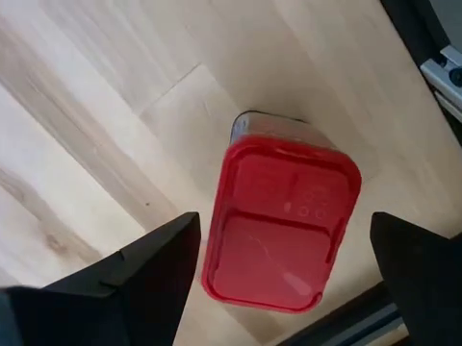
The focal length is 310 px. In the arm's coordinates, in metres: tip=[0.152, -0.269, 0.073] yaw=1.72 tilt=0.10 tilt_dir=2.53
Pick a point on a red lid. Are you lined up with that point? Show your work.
Red lid: at (290, 182)
Going straight down, the gripper lands at: (284, 230)
Gap right in the picture ≈ 0.001 m
Gap up in the picture ≈ 0.018 m
Picture right, in the arm's axes = (cos(yaw), sin(yaw)) = (cos(1.72), sin(1.72)) = (-0.149, 0.989)
Picture up, in the arm's axes = (-sin(yaw), cos(yaw)) = (-0.989, -0.149)
Move = gap right × picture right + gap up × picture up = 0.001 × (-0.149, 0.989) + 0.018 × (-0.989, -0.149) = (-0.018, -0.002) m
Goal = tip + move = (0.152, -0.269) + (-0.018, -0.002) = (0.134, -0.271) m
Length of the move = √((-0.018)² + (-0.002)²) = 0.018 m
Lined up (within 0.02 m)? 0.018 < 0.02, so yes
